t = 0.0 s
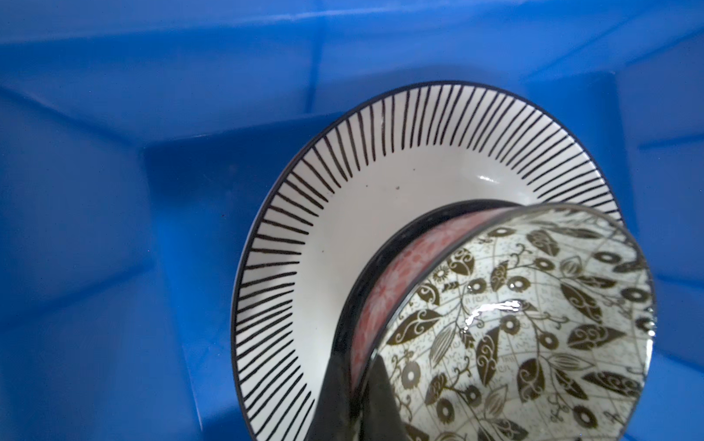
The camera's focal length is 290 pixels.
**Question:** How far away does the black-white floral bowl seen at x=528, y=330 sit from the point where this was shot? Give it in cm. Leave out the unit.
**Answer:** 14

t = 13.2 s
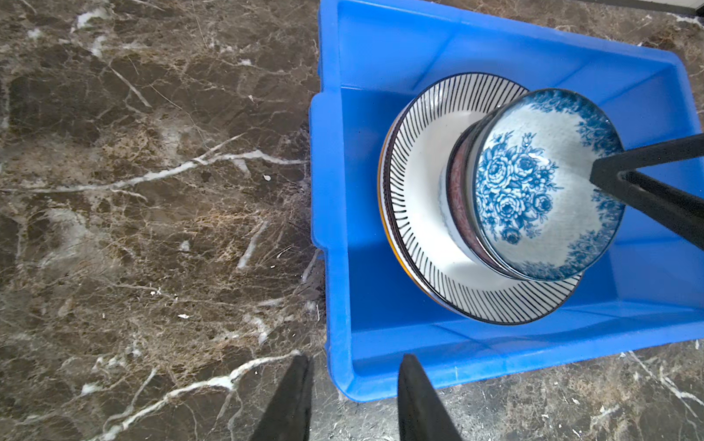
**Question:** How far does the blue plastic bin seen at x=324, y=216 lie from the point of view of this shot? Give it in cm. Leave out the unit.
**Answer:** 17

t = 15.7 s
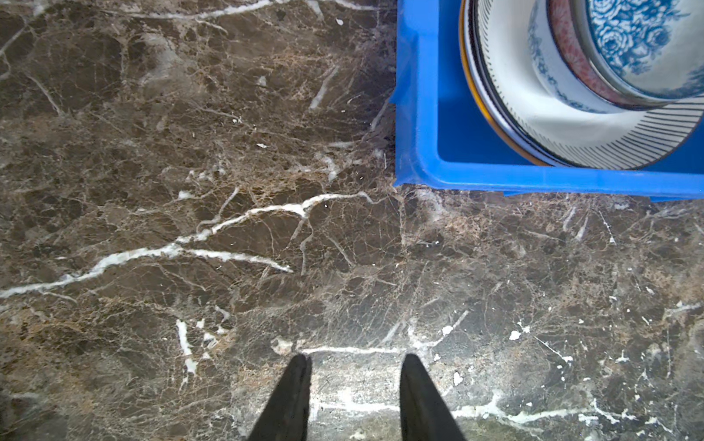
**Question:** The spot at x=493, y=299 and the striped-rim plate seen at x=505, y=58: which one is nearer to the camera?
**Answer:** striped-rim plate seen at x=505, y=58

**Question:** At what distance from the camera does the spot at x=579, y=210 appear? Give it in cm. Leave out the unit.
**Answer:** 27

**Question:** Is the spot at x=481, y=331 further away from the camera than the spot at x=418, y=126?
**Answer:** Yes

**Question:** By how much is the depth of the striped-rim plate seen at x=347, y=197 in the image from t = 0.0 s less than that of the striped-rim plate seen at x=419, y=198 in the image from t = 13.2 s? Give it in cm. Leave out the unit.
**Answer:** 11

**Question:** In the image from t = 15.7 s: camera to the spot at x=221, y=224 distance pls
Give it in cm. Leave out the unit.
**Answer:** 23

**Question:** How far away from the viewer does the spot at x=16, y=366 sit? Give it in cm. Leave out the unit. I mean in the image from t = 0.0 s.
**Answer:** 8

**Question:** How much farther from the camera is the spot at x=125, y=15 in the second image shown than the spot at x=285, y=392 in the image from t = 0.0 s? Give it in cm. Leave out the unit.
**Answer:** 11

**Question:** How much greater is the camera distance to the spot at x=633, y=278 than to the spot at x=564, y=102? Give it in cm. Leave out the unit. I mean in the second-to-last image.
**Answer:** 13

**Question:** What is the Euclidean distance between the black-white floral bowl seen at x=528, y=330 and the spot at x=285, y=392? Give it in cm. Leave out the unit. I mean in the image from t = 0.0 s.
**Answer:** 12

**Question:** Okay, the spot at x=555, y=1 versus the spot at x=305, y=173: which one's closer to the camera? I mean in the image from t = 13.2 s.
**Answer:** spot at x=305, y=173

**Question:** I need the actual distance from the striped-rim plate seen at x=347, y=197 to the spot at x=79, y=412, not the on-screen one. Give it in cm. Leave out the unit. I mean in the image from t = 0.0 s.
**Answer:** 12

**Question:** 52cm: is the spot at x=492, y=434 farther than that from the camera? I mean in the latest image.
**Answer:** No

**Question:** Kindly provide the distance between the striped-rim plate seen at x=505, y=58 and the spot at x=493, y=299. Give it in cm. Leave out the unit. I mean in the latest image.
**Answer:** 19

